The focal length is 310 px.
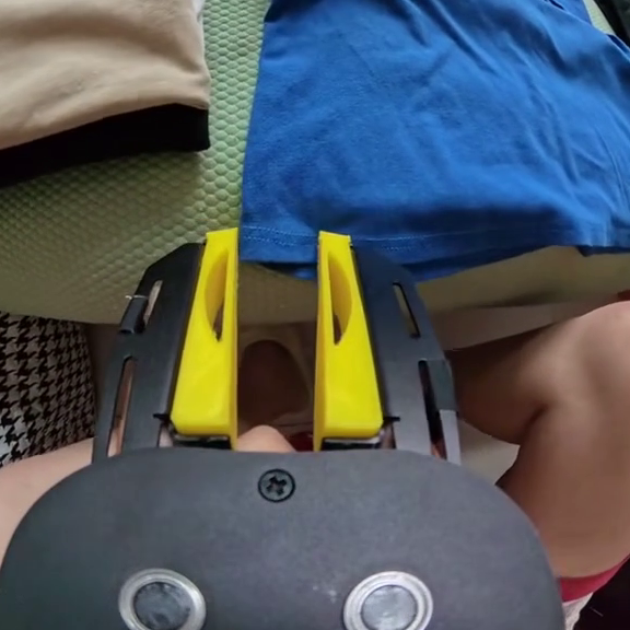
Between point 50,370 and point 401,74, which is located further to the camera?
point 50,370

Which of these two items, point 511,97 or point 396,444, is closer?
point 396,444

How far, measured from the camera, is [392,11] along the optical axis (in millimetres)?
156

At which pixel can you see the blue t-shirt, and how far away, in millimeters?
(442,70), 166 millimeters

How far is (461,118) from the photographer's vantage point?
172 mm

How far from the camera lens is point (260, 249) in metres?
0.17

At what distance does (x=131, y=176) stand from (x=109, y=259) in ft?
0.18

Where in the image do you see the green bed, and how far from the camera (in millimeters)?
(114,234), 160 millimeters

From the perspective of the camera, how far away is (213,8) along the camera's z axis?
0.14 m

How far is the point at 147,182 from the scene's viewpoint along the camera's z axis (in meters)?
0.15

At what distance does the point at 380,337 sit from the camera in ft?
0.29

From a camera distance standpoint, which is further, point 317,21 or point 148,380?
point 317,21

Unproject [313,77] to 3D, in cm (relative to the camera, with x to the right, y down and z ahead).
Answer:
(0.3, -15.1, 15.8)

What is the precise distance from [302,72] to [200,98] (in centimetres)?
7.8

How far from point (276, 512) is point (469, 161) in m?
0.22

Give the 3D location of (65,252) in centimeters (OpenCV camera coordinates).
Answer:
(-16.5, -3.5, 15.6)

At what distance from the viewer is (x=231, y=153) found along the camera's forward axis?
162 millimetres

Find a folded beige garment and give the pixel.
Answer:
[26, 15]

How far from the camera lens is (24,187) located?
13.4 centimetres

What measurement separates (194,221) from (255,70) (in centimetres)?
11.1
